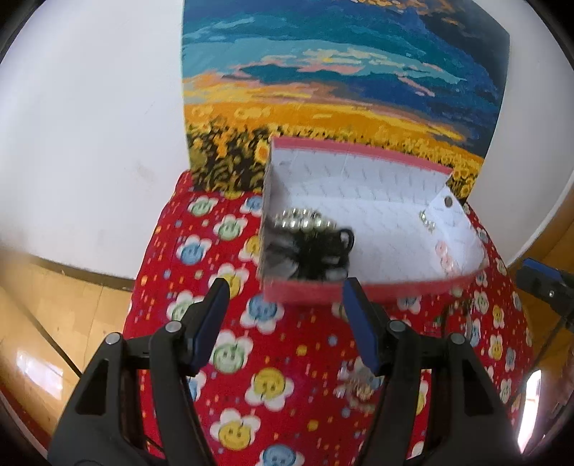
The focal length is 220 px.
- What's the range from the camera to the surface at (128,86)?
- 217mm
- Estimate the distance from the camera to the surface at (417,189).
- 293mm
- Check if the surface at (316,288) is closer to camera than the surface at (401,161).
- Yes
